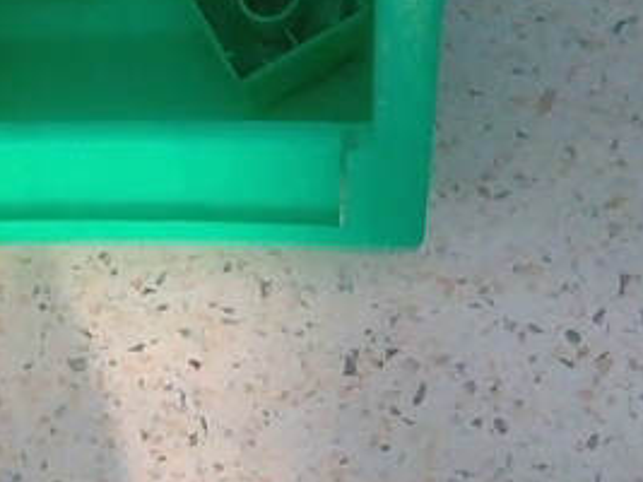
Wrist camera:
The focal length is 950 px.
- Camera-to-pixel x=22, y=92 range?
- 21.9cm
- Out of pixel x=290, y=206 and pixel x=379, y=27, which one is the farther away?
- pixel x=290, y=206
- Camera-to-pixel x=615, y=365 range?
- 20.6cm
- Which one is more distant from the lens: pixel x=381, y=68 or pixel x=126, y=381?
- pixel x=126, y=381
- How much distance separates the camera from pixel x=208, y=365?
- 21.2cm
- Checking: how far is pixel x=208, y=365 from pixel x=22, y=92?
- 7.8cm
- Roughly how far is pixel x=379, y=27 from pixel x=290, y=206 in the actual scene?
- 4.4cm
